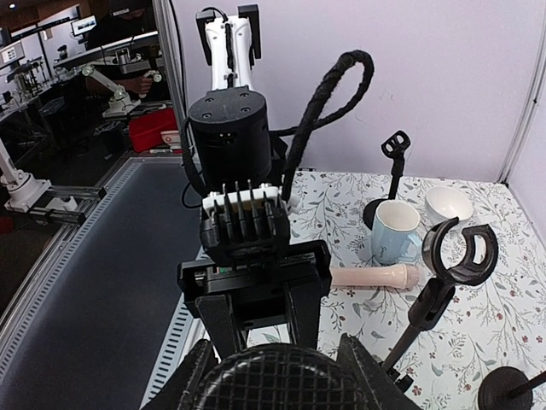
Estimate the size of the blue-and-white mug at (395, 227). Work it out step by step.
True size ≈ 11.8 cm
Edge pixels: (393, 199), (398, 263)
Size in pixels = √((398 − 393)² + (263 − 199)²) = 64 px
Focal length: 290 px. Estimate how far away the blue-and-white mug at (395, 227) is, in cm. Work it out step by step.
Distance from the camera = focal length × true size ÷ size in pixels = 290 × 11.8 ÷ 64 = 53.5 cm
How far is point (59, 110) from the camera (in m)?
2.45
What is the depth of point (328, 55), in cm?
65.1
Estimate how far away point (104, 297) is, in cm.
50.5
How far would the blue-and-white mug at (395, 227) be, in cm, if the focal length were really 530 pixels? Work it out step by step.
Distance from the camera = focal length × true size ÷ size in pixels = 530 × 11.8 ÷ 64 = 97.7 cm
